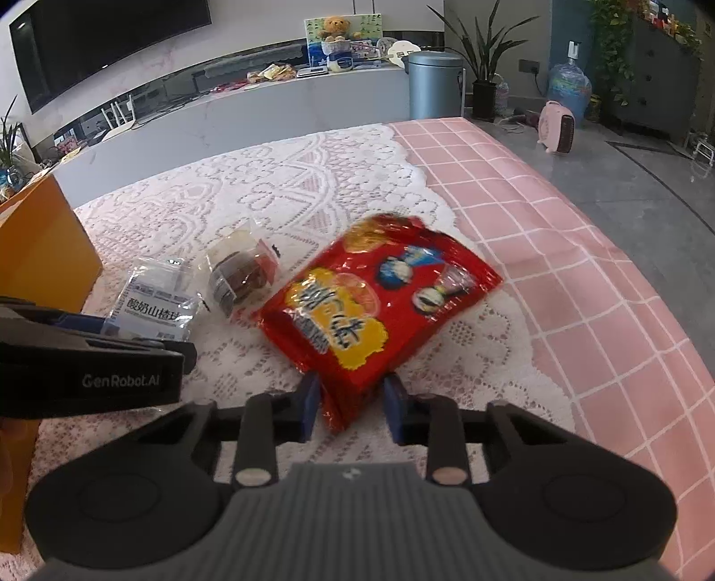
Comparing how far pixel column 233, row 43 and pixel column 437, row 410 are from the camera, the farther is pixel column 233, row 43.
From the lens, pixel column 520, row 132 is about 56 inches away.
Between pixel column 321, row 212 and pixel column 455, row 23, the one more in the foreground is pixel column 321, row 212.
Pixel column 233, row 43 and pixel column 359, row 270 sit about 70 inches from each other.
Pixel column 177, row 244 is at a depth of 11 inches.
